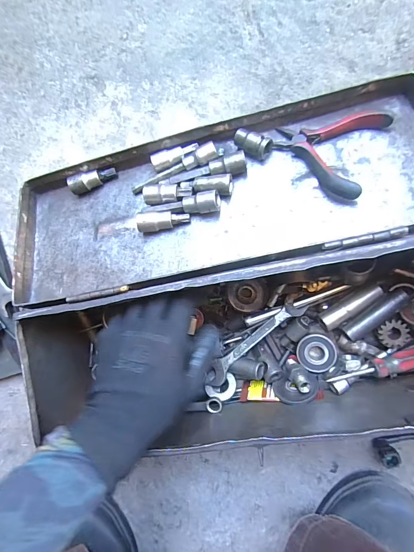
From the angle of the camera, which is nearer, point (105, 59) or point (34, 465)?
point (34, 465)

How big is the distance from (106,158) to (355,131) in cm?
27.0

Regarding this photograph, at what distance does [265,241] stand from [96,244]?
18.7 centimetres

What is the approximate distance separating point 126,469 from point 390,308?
30.7cm

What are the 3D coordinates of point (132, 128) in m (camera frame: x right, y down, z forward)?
(-0.106, -0.211, 0.451)

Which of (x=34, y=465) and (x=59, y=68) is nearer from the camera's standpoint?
(x=34, y=465)

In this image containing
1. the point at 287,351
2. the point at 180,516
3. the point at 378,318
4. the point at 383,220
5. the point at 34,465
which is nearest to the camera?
the point at 34,465

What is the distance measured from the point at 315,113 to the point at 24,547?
435 millimetres

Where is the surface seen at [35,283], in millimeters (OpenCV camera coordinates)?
(-195, 9, 357)

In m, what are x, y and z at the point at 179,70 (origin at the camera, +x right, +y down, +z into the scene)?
(-0.039, -0.285, 0.438)

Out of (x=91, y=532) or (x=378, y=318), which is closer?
(x=378, y=318)

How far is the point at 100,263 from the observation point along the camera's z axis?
345 mm

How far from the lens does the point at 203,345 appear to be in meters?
0.315

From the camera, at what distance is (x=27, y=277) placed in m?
0.353

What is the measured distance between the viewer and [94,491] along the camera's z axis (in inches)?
8.96

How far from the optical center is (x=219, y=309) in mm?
425

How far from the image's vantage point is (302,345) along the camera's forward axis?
378mm

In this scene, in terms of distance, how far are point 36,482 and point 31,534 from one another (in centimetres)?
2.8

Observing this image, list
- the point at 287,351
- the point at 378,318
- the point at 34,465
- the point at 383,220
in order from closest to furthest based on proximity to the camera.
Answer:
the point at 34,465, the point at 383,220, the point at 378,318, the point at 287,351

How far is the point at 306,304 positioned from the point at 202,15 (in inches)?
16.32

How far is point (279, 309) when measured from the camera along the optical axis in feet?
1.242

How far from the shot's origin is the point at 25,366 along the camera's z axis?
1.032 ft

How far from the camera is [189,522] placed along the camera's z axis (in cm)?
44.6
